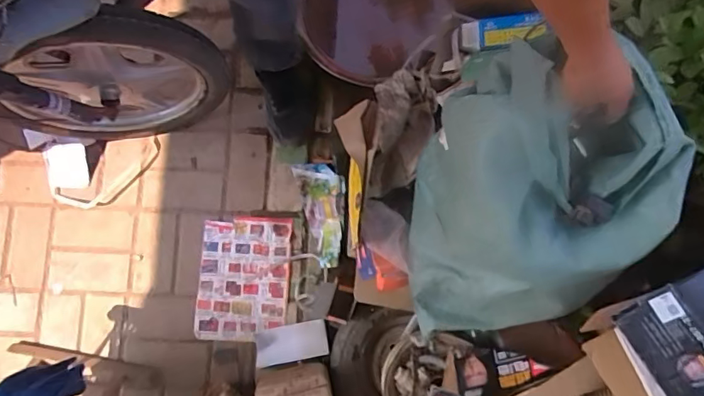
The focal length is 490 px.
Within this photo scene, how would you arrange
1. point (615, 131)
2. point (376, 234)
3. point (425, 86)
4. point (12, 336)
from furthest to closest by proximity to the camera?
point (12, 336) → point (425, 86) → point (376, 234) → point (615, 131)

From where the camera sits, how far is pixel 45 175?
3.729 ft

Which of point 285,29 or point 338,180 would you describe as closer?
point 285,29

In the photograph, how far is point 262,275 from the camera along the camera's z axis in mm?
1113

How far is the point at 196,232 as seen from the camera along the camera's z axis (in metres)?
1.132

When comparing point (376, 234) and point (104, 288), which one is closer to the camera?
point (376, 234)

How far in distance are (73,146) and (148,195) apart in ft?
0.667

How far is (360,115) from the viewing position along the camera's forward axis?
3.133 ft

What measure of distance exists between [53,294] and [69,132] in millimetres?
367

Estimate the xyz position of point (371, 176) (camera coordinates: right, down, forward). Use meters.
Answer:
(0.035, -0.038, 0.889)

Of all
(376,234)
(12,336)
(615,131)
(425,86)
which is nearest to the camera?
(615,131)

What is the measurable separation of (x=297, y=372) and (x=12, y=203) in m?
0.761

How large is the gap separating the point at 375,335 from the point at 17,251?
2.725ft

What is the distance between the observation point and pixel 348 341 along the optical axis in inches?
40.40

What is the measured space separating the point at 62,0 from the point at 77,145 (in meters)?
0.502

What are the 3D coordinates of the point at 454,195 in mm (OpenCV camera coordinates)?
(161, -3, 770)

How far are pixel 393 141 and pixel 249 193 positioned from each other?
1.309 ft

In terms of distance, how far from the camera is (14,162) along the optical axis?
1142mm

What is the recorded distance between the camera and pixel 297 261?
3.666 ft

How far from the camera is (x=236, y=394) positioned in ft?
3.236

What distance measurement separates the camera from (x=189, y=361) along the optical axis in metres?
1.084

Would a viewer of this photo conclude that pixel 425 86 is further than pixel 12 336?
No

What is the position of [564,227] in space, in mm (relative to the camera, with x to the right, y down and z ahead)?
(291, 41, 669)
